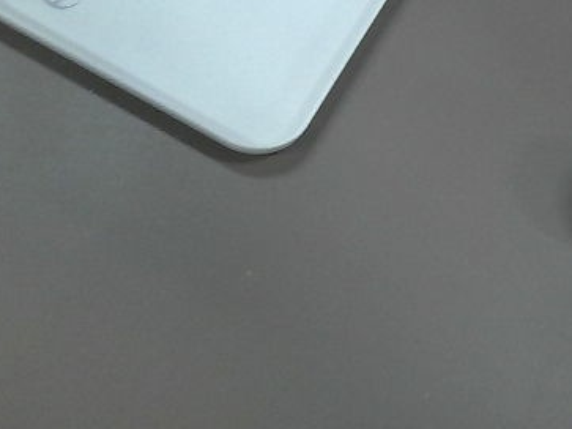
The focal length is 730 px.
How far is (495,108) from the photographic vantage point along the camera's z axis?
0.478 meters

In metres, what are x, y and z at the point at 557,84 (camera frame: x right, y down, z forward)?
(0.189, -0.091, 0.497)

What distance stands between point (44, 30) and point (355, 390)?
0.271 m

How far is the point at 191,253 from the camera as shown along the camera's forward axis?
1.308ft

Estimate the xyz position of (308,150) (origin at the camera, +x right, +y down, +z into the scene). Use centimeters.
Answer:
(1.3, -3.8, 43.8)

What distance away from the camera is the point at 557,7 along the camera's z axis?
1.740 ft

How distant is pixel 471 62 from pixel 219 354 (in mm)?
263

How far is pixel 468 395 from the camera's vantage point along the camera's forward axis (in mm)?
387

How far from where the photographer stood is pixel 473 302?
0.412 metres

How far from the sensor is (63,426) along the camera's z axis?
1.153ft

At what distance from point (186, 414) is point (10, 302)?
0.102 meters

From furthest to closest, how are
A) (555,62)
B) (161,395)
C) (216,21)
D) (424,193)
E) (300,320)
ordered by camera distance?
(555,62)
(216,21)
(424,193)
(300,320)
(161,395)

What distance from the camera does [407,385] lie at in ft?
1.260

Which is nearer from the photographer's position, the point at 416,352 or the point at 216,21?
the point at 416,352

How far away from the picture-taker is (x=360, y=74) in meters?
0.470

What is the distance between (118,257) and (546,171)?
0.882 feet

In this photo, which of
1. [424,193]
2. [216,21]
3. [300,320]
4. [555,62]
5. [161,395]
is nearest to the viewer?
[161,395]

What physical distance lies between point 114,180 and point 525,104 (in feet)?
0.887

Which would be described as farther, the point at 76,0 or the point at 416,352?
the point at 76,0

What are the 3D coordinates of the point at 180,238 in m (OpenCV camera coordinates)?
(-0.056, 0.013, 0.401)

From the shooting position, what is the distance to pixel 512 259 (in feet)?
1.407

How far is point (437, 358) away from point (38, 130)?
0.250 m

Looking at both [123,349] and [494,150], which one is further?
[494,150]
